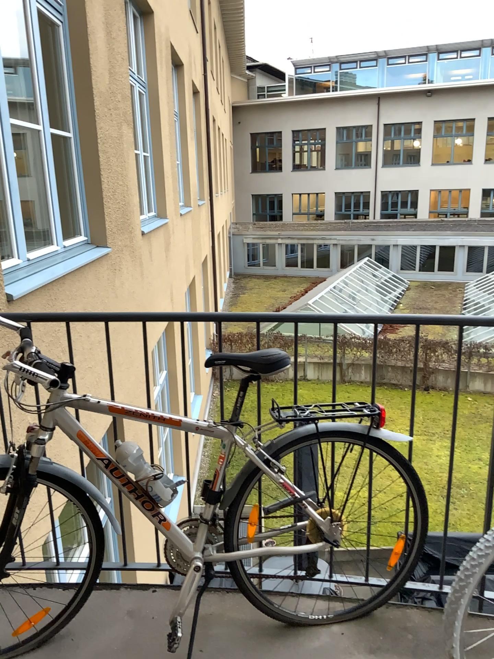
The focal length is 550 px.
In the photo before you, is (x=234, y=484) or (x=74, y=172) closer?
(x=234, y=484)

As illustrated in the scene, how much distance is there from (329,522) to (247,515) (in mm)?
266

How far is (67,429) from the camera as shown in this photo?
167 centimetres

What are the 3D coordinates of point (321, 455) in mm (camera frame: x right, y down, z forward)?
(257, 453, 1860)

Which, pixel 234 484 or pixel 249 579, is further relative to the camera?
pixel 249 579

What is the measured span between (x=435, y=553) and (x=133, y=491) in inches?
41.0

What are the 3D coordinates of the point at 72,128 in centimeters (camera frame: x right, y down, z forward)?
(-123, -137, 388)

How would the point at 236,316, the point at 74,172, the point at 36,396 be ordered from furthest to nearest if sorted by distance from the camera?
the point at 74,172 > the point at 36,396 > the point at 236,316

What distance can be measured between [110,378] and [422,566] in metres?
2.36

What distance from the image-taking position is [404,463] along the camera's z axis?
1805 mm

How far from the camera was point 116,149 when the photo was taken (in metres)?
4.29

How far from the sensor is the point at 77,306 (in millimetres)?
3596

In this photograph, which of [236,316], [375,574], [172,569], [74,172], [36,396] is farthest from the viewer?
[74,172]

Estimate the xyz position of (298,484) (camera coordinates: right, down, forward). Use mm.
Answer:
(176, 542, 1835)

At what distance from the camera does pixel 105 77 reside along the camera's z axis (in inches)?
159

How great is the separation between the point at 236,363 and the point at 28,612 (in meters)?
1.10

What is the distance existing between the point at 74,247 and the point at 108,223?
0.54 meters

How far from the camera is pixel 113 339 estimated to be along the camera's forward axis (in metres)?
4.24

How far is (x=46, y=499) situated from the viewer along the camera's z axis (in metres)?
2.79

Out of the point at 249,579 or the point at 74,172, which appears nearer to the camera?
the point at 249,579

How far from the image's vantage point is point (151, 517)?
5.61 feet

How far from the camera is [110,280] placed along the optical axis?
13.8 feet

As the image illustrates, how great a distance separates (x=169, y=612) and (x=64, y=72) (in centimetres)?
343
